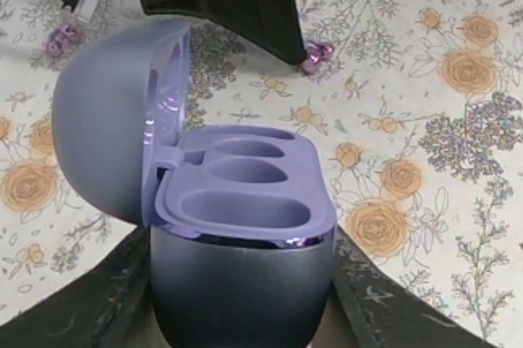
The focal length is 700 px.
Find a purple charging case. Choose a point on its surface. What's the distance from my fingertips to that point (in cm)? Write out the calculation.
Where the fingertips would meet: pixel (240, 233), depth ~ 14.9 cm
Purple charging case: pixel (216, 185), depth ~ 10.5 cm
Ahead = object depth - fingertip depth = 10.5 - 14.9 = -4.4 cm
Right of the fingertips ~ -0.3 cm
Down from the fingertips ~ -1.3 cm
Straight-line distance = sqrt(ahead**2 + right**2 + down**2) = sqrt((-4.4)**2 + (-0.3)**2 + (-1.3)**2) = 4.6 cm
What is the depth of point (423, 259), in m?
0.444
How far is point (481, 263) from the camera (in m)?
0.442
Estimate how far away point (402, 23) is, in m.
0.541
